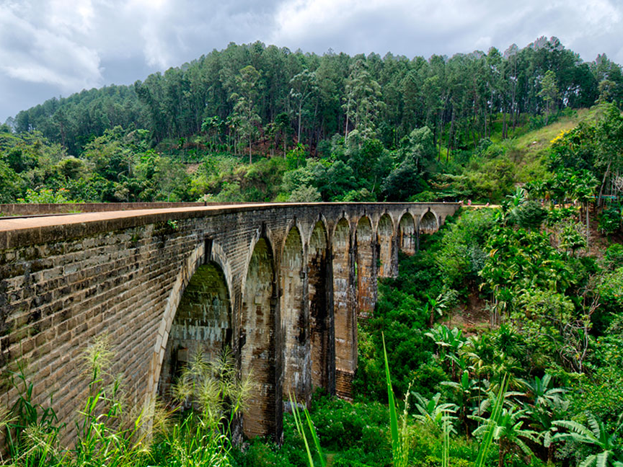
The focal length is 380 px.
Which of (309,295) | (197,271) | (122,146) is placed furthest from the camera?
(122,146)

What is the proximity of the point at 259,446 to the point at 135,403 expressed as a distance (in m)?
5.79

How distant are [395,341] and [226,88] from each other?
41.3 metres

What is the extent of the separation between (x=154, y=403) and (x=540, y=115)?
203ft

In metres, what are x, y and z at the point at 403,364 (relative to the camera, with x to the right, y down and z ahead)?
(3.88, 5.68, 17.29)

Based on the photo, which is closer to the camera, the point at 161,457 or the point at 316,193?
the point at 161,457

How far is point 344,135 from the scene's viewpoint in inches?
1719

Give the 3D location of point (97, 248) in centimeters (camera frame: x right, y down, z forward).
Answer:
(-206, 14, 347)

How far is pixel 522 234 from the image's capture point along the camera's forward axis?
61.3 feet

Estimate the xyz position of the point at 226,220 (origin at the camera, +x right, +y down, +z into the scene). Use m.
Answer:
(-1.52, -0.24, 6.62)

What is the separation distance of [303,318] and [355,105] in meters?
34.5

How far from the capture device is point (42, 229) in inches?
109

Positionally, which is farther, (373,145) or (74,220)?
(373,145)

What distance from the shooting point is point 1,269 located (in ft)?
8.06

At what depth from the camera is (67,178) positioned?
32054 millimetres

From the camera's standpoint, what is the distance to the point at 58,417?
3.06 m

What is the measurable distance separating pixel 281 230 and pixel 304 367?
17.3ft

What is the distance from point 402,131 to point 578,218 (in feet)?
70.9

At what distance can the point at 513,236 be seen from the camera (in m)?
19.1

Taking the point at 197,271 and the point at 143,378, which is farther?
the point at 197,271

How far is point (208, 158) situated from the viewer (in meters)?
41.0

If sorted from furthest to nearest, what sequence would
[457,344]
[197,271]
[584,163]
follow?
[584,163] → [457,344] → [197,271]

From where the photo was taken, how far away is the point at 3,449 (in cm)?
255
